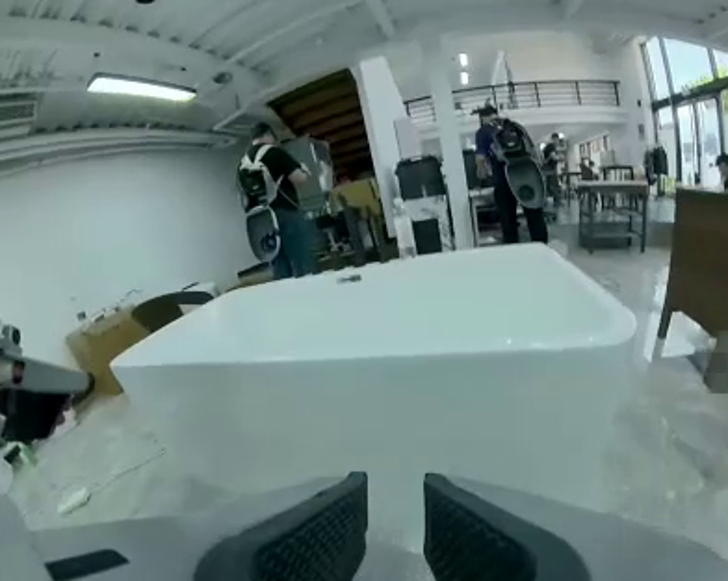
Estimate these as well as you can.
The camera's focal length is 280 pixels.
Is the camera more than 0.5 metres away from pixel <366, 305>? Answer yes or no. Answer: Yes.
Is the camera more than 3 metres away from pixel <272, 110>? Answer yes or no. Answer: Yes.
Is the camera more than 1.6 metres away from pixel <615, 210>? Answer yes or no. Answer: Yes.
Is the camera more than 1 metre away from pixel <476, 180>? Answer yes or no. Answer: Yes.
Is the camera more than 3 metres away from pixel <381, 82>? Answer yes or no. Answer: Yes.
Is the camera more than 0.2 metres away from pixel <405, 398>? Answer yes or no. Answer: Yes.
